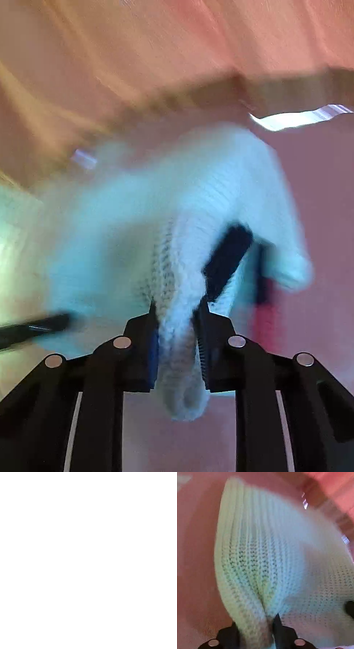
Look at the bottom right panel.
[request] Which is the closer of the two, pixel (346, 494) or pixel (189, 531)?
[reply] Pixel (189, 531).
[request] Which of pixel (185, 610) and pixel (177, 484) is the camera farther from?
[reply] Pixel (177, 484).
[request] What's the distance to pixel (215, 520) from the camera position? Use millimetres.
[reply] 211 mm.
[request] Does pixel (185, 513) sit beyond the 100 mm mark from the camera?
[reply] Yes.
